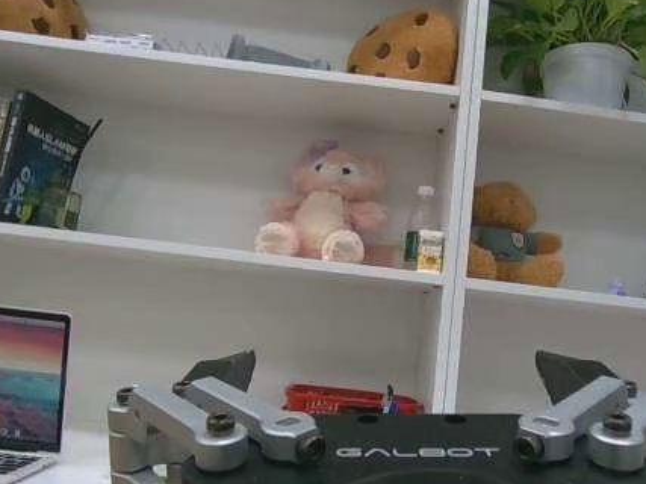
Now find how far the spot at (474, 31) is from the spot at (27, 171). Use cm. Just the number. 87.8
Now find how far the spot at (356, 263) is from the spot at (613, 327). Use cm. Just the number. 61.4
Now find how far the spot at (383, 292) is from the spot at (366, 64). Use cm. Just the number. 47.3
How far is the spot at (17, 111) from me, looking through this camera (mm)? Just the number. 1115
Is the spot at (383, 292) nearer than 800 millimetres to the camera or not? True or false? false
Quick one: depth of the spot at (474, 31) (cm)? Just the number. 107.0
